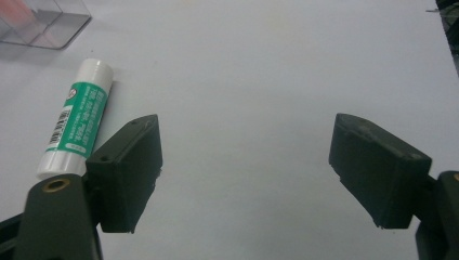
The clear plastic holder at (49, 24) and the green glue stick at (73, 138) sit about 14.9 cm from each other.
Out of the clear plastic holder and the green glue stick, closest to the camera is the green glue stick.
